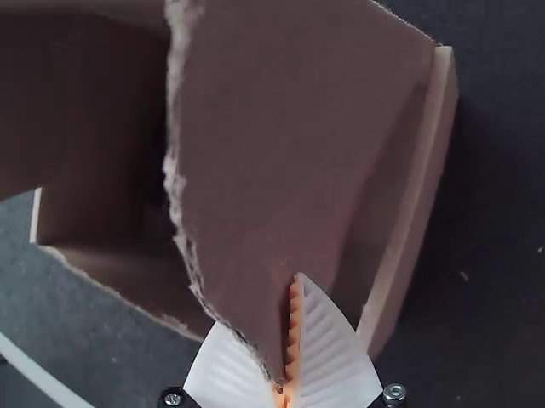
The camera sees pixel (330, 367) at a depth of 4 in.
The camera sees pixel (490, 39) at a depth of 8 in.
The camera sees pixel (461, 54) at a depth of 8 in.
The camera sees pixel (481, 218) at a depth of 8 in.
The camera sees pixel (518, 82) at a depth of 8 in.
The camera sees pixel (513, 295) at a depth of 8 in.
